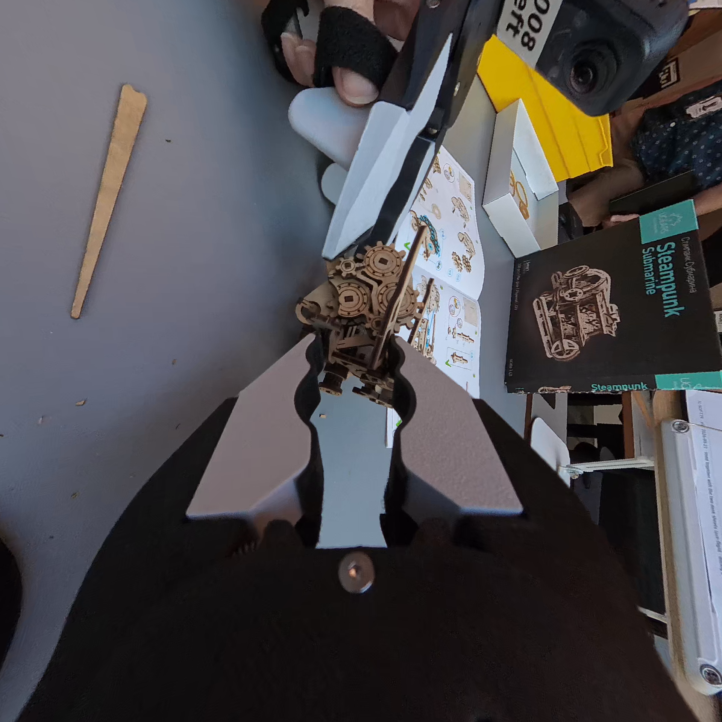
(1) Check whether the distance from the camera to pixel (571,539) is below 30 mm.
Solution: no
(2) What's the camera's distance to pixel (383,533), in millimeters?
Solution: I'd say 207 mm.
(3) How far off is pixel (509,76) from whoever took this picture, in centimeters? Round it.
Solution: Maybe 39 cm.
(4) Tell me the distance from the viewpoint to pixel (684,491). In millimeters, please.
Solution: Approximately 272 mm.
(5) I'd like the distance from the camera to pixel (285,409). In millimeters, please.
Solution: It's about 89 mm away.
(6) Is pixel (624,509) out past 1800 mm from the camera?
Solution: no
